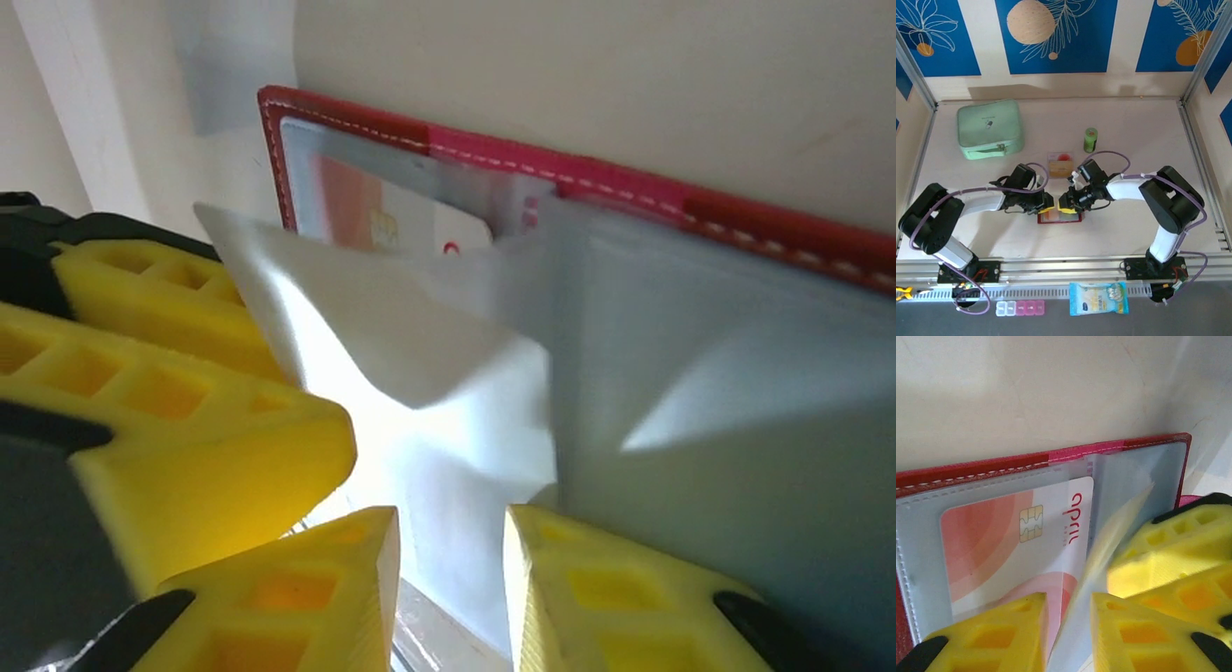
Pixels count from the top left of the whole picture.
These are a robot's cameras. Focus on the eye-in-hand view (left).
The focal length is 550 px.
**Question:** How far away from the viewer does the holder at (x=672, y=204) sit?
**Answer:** 5.9 cm

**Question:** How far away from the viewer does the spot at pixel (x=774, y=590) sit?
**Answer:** 6.6 cm

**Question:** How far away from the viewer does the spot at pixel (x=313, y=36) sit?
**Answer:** 10.6 cm

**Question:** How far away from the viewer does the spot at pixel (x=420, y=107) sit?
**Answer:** 8.9 cm

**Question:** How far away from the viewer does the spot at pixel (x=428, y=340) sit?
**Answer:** 10.0 cm

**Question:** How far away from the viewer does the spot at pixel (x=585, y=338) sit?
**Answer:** 7.4 cm

